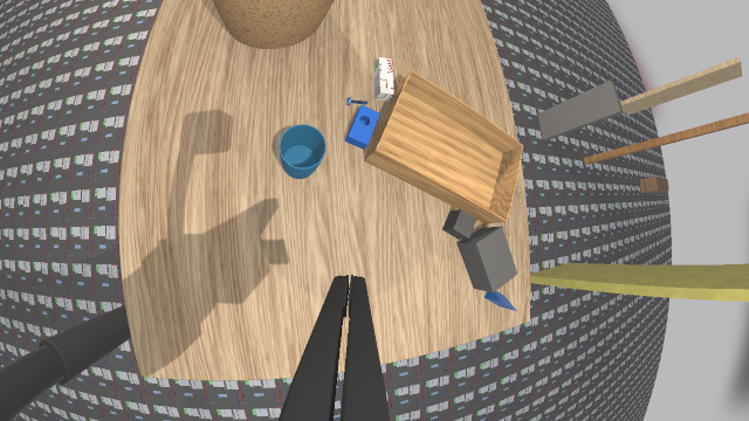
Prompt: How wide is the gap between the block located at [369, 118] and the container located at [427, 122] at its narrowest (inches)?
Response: 0.3

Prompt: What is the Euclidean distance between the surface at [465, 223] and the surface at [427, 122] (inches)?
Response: 7.6

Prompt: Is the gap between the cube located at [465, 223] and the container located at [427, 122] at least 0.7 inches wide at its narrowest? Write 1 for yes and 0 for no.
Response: 0

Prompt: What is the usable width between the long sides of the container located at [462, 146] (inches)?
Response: 6.1

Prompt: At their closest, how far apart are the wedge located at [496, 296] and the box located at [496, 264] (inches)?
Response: 0.7

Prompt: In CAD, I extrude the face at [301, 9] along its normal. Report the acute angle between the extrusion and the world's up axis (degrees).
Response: 82

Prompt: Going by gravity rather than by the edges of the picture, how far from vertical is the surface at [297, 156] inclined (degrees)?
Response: 90

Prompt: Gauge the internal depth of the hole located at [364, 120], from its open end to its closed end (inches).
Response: 0.7

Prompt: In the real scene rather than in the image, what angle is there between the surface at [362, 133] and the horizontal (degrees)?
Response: 1

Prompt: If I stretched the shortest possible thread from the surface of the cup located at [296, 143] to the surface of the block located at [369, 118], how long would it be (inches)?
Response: 2.0

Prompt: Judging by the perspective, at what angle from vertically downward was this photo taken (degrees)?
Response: 18

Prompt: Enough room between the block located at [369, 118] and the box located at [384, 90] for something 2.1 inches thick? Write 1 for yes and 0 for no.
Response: 0

